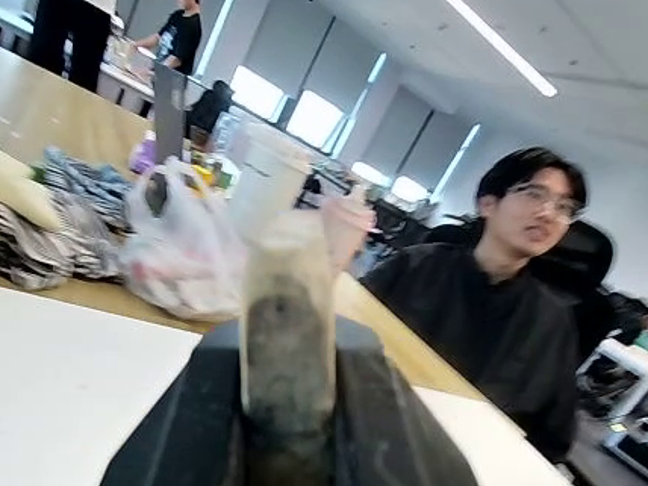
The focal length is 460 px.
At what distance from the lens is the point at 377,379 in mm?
66

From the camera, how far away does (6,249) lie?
36.9 centimetres

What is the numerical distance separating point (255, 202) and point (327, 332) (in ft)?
1.948

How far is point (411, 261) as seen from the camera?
3.451 feet

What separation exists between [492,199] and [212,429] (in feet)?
3.394

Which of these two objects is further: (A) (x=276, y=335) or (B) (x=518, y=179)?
(B) (x=518, y=179)

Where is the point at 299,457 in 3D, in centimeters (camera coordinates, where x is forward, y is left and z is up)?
(6.2, 0.3, -3.0)

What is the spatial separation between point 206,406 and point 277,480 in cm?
1.5

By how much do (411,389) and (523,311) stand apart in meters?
0.984

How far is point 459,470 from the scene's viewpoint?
5.5cm

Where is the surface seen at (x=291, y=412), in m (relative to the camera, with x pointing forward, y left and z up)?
(0.060, 0.004, -0.023)

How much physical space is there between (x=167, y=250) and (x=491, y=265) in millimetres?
741

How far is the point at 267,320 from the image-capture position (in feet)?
0.192

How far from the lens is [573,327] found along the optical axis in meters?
0.977

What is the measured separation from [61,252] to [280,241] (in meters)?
0.421

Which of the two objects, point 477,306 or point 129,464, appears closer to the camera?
point 129,464

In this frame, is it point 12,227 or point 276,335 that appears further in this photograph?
point 12,227

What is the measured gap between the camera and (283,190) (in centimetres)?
64.0

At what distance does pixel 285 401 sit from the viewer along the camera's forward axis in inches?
2.36

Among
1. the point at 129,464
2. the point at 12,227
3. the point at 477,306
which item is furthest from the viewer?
the point at 477,306

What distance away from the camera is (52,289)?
38.3 centimetres

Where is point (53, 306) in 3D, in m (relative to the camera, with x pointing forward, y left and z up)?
(0.345, 0.216, -0.051)

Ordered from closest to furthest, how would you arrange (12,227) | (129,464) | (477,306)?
1. (129,464)
2. (12,227)
3. (477,306)
